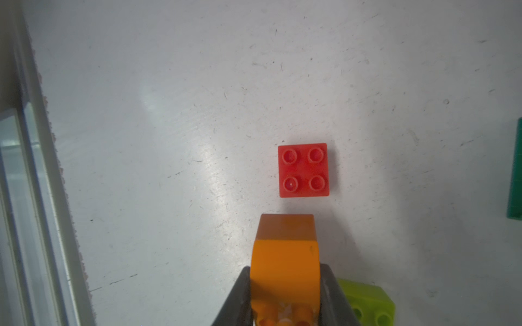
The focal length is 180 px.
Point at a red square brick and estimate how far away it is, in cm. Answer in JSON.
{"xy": [303, 170], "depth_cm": 11.4}
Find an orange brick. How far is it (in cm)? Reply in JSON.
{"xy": [286, 268], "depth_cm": 7.8}
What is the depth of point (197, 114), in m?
0.143
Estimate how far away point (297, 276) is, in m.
0.077
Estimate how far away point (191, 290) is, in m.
0.134
